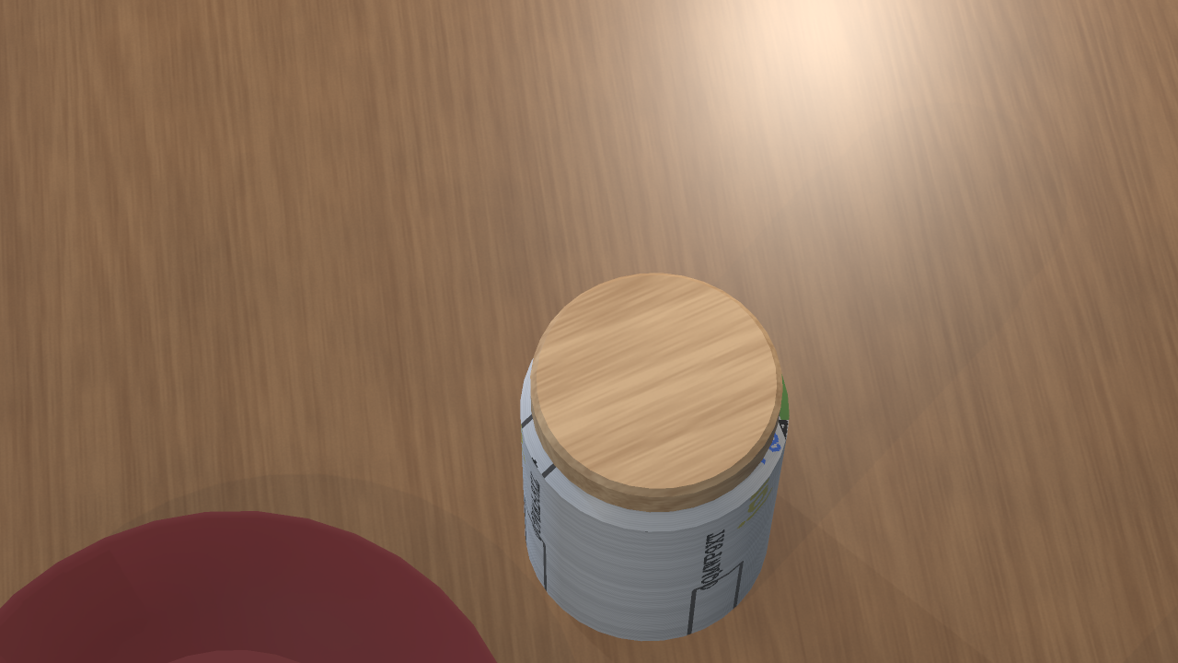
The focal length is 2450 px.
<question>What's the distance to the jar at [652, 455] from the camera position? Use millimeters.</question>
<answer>About 754mm.</answer>
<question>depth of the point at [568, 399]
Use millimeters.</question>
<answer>About 763mm.</answer>
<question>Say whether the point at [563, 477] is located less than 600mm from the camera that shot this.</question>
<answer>No.</answer>
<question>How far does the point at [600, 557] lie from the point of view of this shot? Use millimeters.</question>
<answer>About 790mm.</answer>
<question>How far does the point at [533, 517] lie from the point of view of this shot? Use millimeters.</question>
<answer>About 816mm.</answer>
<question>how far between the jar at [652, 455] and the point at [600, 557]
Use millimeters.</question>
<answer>About 53mm.</answer>
